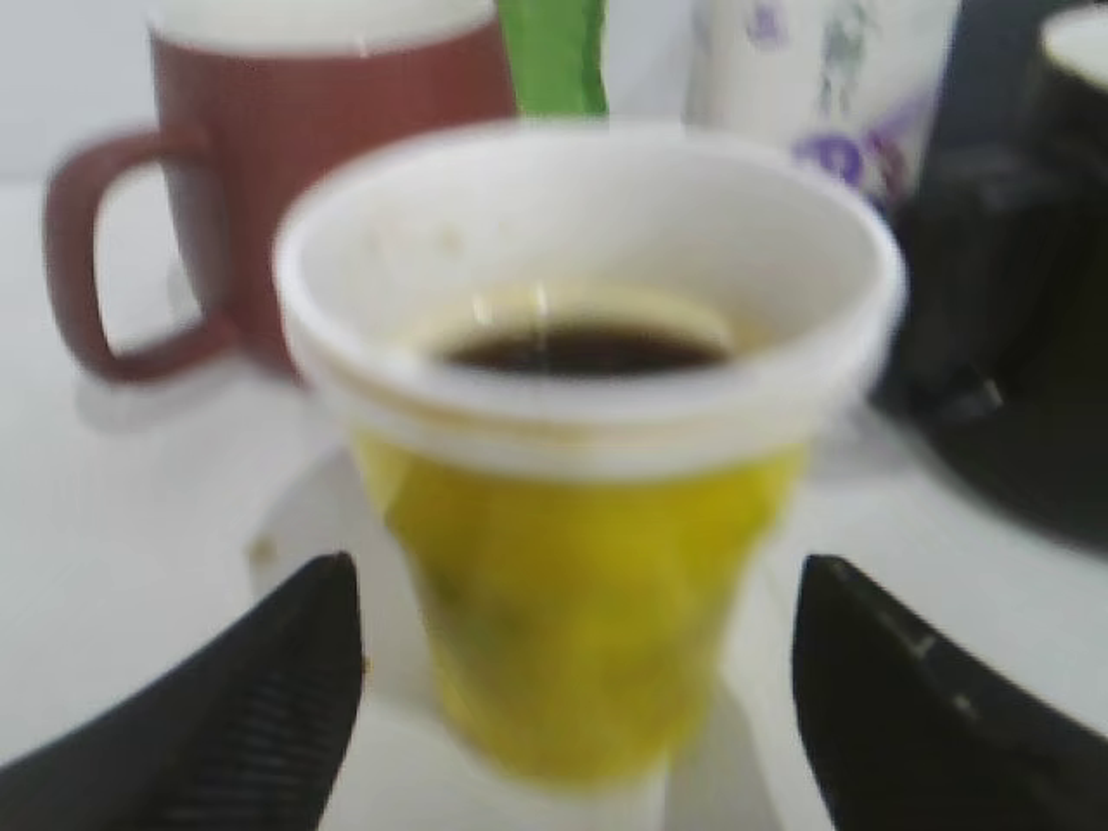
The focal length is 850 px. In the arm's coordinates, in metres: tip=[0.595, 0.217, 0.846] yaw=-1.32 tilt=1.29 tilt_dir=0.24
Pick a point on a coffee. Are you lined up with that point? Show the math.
Coffee: pixel (586, 352)
Spot straight below the gripper: (566, 742)
Error right in the picture ≈ 0.001 m
Error up in the picture ≈ 0.032 m
Picture right, in the arm's axes = (cos(yaw), sin(yaw)) = (cos(-1.32), sin(-1.32)) = (0.248, -0.969)
Picture up, in the arm's axes = (-sin(yaw), cos(yaw)) = (0.969, 0.248)
Move = error right × picture right + error up × picture up = 0.001 × (0.248, -0.969) + 0.032 × (0.969, 0.248) = (0.031, 0.007) m
Goal = tip + move = (0.595, 0.217) + (0.031, 0.007) = (0.626, 0.224) m
Distance to move = √(0.031² + 0.007²) = 0.032 m
Lined up (within 0.02 m)? 0.032 ≥ 0.02, so no
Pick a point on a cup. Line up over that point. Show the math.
Cup: pixel (589, 450)
Spot straight below the gripper: (566, 742)
Error right in the picture ≈ -0.001 m
Error up in the picture ≈ -0.018 m (measured in the arm's xy plane; from this camera angle, the point appears above the landing spot)
Picture right, in the arm's axes = (cos(yaw), sin(yaw)) = (cos(-1.32), sin(-1.32)) = (0.248, -0.969)
Picture up, in the arm's axes = (-sin(yaw), cos(yaw)) = (0.969, 0.248)
Move = error right × picture right + error up × picture up = -0.001 × (0.248, -0.969) + (-0.018) × (0.969, 0.248) = (-0.018, -0.003) m
Goal = tip + move = (0.595, 0.217) + (-0.018, -0.003) = (0.577, 0.214) m
Distance to move = √((-0.018)² + (-0.003)²) = 0.018 m
Lined up to begin with (within 0.02 m)? 0.018 < 0.02, so yes
